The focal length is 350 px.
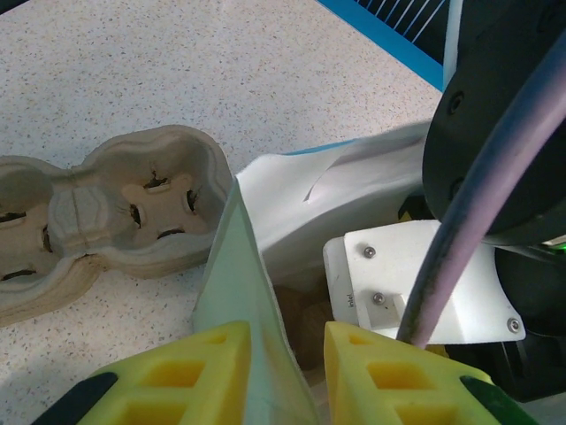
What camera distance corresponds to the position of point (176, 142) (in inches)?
10.58

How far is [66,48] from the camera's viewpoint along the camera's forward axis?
1.249 ft

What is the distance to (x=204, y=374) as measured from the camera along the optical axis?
63mm

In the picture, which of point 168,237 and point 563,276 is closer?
point 563,276

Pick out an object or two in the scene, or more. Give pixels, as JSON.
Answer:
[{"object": "pale green bag wall", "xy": [234, 283]}]

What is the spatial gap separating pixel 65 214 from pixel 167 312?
0.127m

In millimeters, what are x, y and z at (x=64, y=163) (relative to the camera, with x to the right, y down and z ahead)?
(-215, -48, 334)

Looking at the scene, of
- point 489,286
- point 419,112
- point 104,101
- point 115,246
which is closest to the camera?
point 489,286

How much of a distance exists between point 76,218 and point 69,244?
18 mm

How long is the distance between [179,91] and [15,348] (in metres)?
0.294

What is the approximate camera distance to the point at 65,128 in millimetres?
347

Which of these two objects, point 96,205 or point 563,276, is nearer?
point 563,276

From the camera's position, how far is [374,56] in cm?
50.6

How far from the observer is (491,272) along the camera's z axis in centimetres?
15.0

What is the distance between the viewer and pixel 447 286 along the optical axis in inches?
3.25

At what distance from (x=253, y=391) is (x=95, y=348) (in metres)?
0.234

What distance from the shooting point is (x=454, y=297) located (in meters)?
0.142

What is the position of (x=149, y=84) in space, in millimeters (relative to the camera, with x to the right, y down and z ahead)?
(-153, -145, 391)
